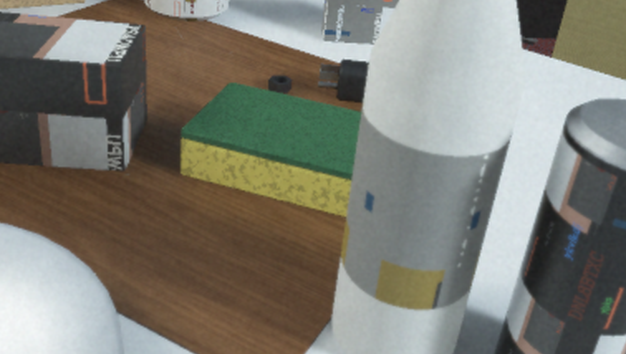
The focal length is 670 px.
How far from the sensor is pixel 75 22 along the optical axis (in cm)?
41.5

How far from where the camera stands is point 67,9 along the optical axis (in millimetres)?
617

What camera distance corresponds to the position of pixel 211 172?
404 mm

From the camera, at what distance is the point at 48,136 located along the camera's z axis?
397 millimetres

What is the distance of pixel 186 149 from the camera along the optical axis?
1.313 feet

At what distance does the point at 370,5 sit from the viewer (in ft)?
1.952

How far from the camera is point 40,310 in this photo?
0.306m

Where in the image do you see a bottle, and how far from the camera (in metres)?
(439, 106), 0.229 metres

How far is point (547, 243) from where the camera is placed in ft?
0.837

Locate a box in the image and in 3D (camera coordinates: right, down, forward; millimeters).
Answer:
[20,88], at (-162, -50, 379)

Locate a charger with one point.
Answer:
[346,78]
